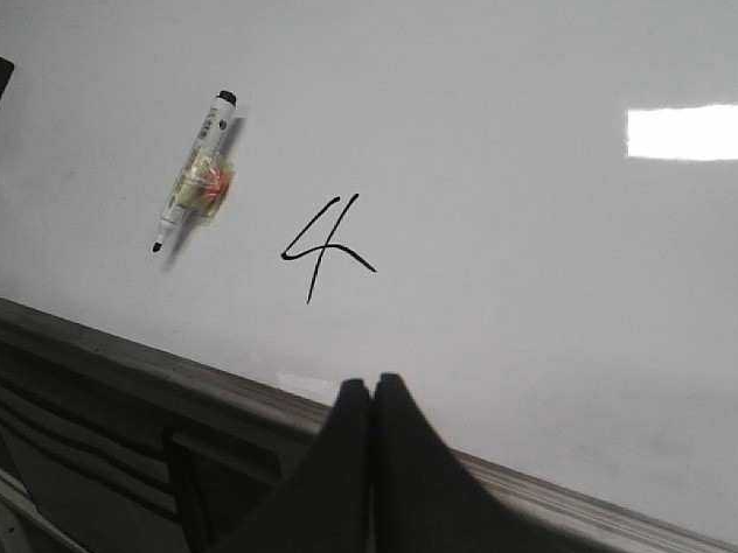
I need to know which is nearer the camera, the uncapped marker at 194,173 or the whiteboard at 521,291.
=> The whiteboard is nearer.
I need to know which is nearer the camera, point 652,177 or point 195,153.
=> Point 652,177 is nearer.
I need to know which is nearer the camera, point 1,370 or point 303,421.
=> Point 303,421 is nearer.
